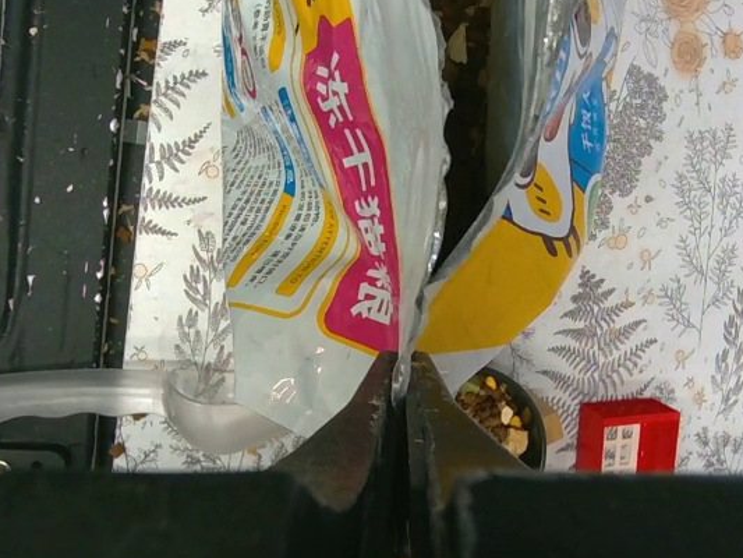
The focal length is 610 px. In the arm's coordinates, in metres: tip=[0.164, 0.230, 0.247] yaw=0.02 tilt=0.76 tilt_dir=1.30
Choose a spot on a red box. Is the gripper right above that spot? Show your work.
Red box: at (629, 428)
Where the gripper would land: (306, 261)
Offset right in the image ≈ 0.224 m
Offset up in the image ≈ -0.128 m
Image right, in the arm's axes = (cos(yaw), sin(yaw)) = (cos(0.02), sin(0.02)) = (1.000, 0.020)
Image up, in the arm's axes = (-sin(yaw), cos(yaw)) = (-0.020, 1.000)
Move = offset right · image right + offset up · image up = 0.224 · (1.000, 0.020) + (-0.128) · (-0.020, 1.000) = (0.227, -0.124) m
Target = tip + move = (0.164, 0.230) + (0.227, -0.124) = (0.391, 0.106) m
Length of the move = √(0.227² + (-0.124)²) = 0.259 m
Lined up (within 0.02 m)? 0.259 ≥ 0.02, so no
